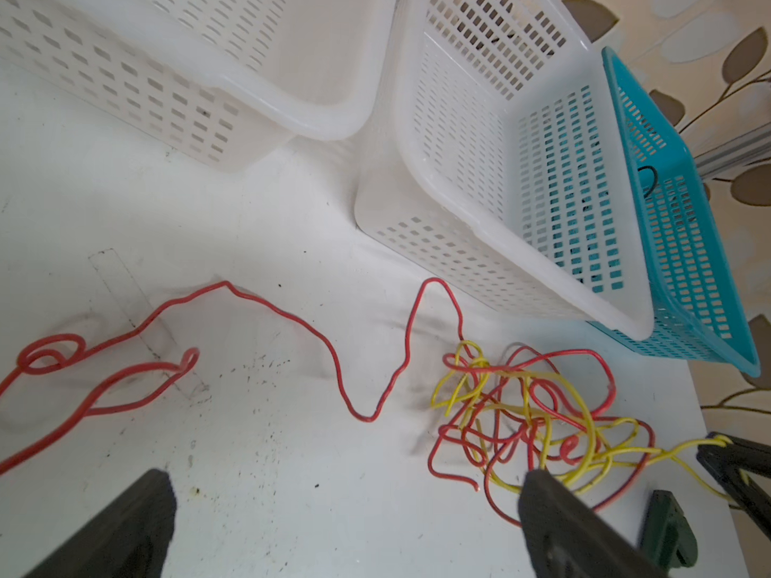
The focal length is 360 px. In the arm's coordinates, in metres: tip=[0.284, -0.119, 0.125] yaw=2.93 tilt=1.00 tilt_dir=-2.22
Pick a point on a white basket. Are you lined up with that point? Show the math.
White basket: pixel (230, 60)
Spot straight below the gripper: (221, 474)
Gap right in the picture ≈ -0.045 m, ignoring height (the point only appears right of the landing spot because of the viewpoint)
Gap up in the picture ≈ 0.129 m
Picture right, in the arm's axes = (cos(yaw), sin(yaw)) = (cos(2.93), sin(2.93)) = (-0.978, 0.210)
Picture up, in the arm's axes = (-sin(yaw), cos(yaw)) = (-0.210, -0.978)
Move = gap right * picture right + gap up * picture up = -0.045 * (-0.978, 0.210) + 0.129 * (-0.210, -0.978) = (0.017, -0.136) m
Target = tip + move = (0.284, -0.119) + (0.017, -0.136) = (0.301, -0.255) m
Distance to move = sqrt(0.017^2 + (-0.136)^2) = 0.137 m
Lined up (within 0.02 m)? 0.137 >= 0.02, so no
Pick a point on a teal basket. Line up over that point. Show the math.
Teal basket: pixel (700, 325)
Spot straight below the gripper: (221, 474)
Gap right in the picture ≈ 0.400 m
Gap up in the picture ≈ 0.110 m
Picture right, in the arm's axes = (cos(yaw), sin(yaw)) = (cos(2.93), sin(2.93)) = (-0.978, 0.210)
Picture up, in the arm's axes = (-sin(yaw), cos(yaw)) = (-0.210, -0.978)
Move = gap right * picture right + gap up * picture up = 0.400 * (-0.978, 0.210) + 0.110 * (-0.210, -0.978) = (-0.414, -0.024) m
Target = tip + move = (0.284, -0.119) + (-0.414, -0.024) = (-0.130, -0.143) m
Distance to move = sqrt((-0.414)^2 + (-0.024)^2) = 0.415 m
Lined up before moving (within 0.02 m)? 0.415 >= 0.02, so no
